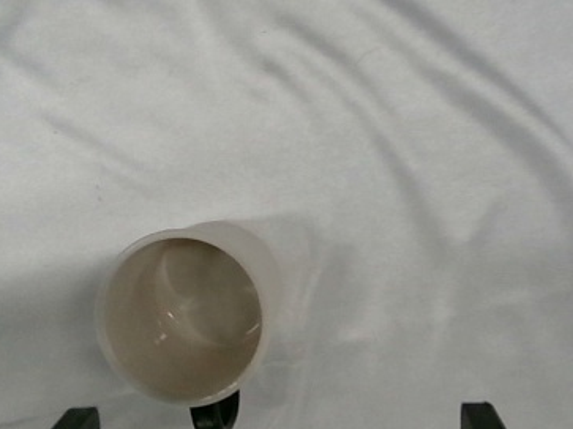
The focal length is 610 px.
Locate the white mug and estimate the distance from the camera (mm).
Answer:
(185, 311), 410 mm

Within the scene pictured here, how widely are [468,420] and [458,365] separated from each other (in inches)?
10.52

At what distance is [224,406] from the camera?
14.95 inches

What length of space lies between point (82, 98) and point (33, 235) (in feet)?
0.322

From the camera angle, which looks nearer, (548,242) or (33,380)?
(548,242)

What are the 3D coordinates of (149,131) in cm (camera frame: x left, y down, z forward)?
(8.9, -5.5, 40.4)

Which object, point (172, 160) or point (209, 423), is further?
point (172, 160)

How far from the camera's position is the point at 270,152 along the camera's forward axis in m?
0.396

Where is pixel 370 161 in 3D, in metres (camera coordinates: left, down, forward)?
(-0.054, -0.034, 0.388)

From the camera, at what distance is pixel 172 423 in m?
0.420

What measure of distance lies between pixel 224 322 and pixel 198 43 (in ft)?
0.599

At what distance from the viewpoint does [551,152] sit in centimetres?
37.4

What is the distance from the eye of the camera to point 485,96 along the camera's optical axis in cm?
37.6

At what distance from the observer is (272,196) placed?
0.398 metres

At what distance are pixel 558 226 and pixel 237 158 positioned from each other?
20.9cm

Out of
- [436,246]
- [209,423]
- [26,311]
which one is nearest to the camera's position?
[209,423]

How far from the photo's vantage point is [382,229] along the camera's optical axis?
392mm

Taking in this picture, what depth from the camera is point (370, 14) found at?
1.247ft
